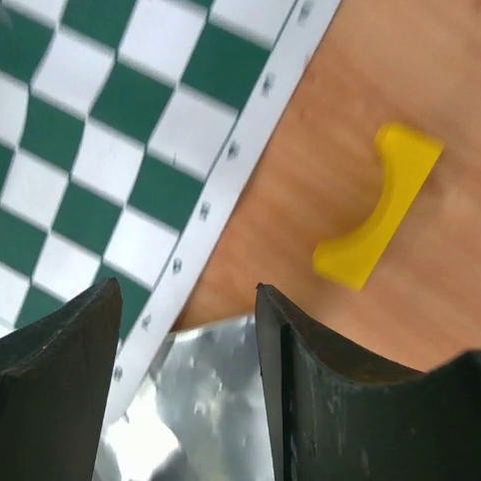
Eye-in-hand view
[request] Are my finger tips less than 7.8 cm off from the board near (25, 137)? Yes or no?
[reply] no
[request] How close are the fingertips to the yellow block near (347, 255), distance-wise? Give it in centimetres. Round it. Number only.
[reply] 9
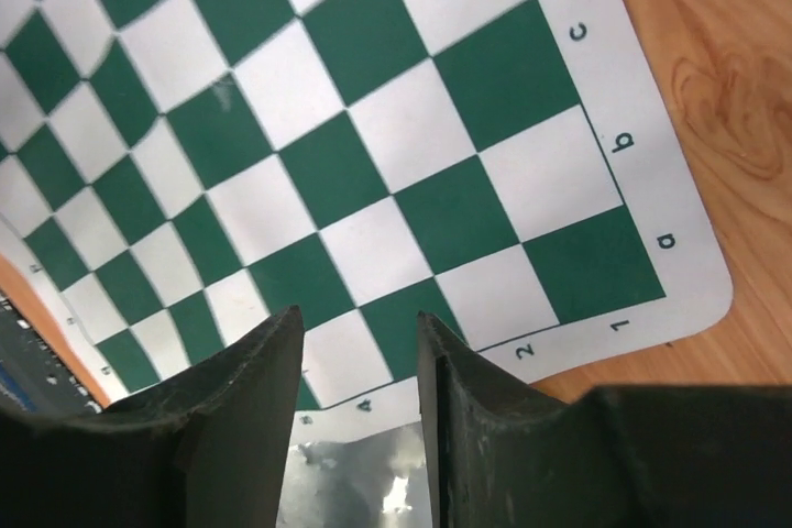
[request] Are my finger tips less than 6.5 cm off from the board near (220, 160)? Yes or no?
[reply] no
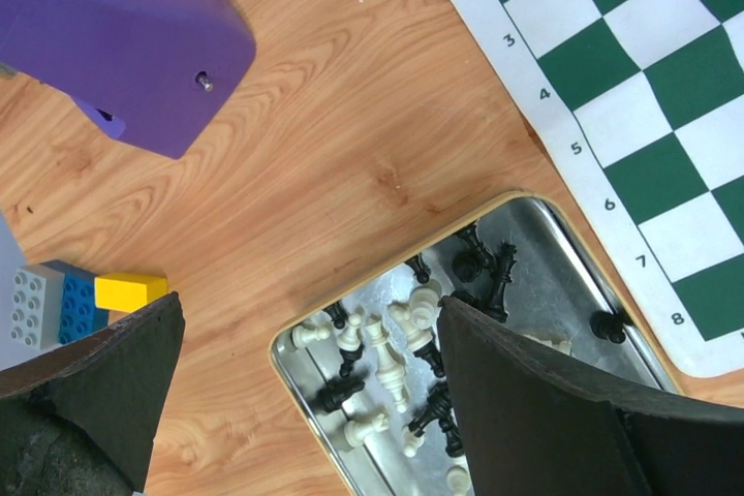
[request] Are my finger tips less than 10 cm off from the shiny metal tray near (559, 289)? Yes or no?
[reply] no
